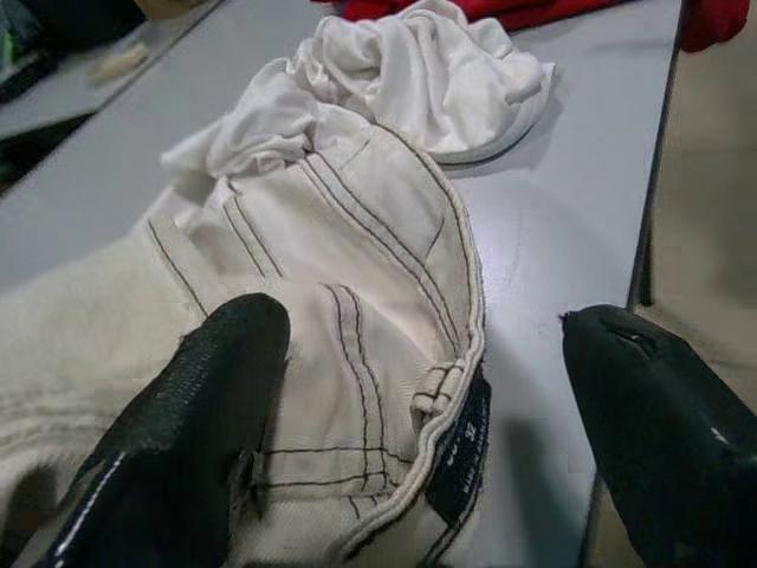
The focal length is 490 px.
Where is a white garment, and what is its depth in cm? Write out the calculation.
Pixel: (438, 77)
Edge pixels: (237, 103), (551, 69)
Span in pixels = sqrt((551 - 237)^2 + (103 - 69)^2) = 316 px
Actual span ≈ 18.4 cm
Depth = focal length * actual span / span in pixels = 490 * 18.4 / 316 = 28.5 cm
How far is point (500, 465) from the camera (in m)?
0.143
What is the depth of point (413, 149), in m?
0.163
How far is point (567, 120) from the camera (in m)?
0.247
